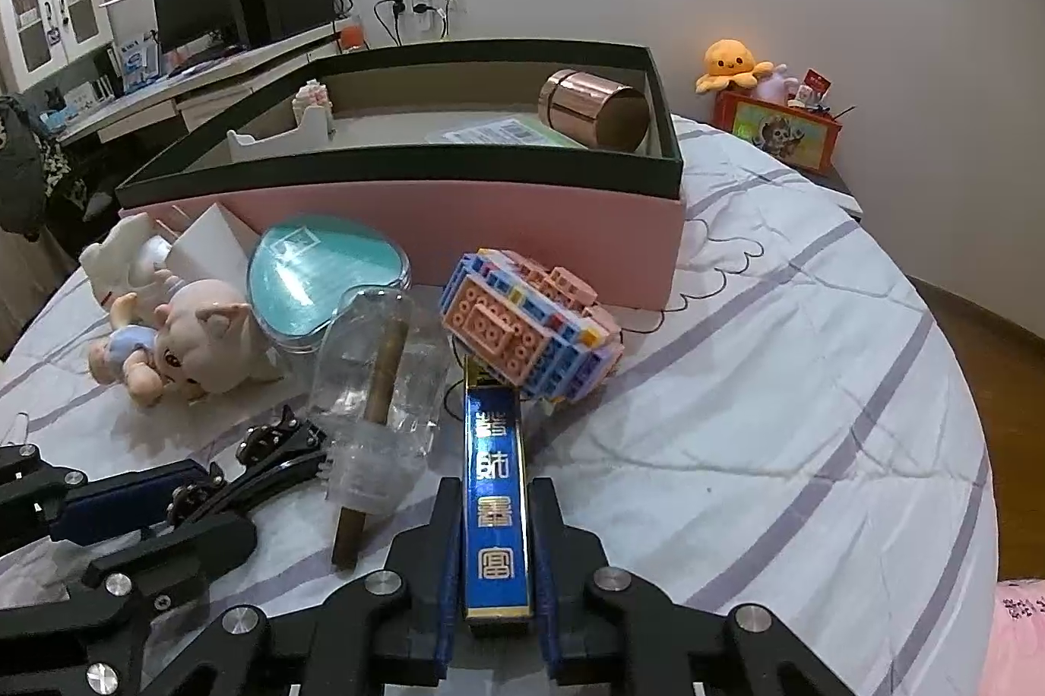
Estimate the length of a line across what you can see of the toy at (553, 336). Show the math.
Actual size ~ 5.0 cm
Edges: (452, 278), (612, 370)
Size in pixels = sqrt((612 - 452)**2 + (370 - 278)**2) = 185 px
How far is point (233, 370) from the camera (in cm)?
14.0
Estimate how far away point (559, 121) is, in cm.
24.2
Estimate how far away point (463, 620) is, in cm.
9.9
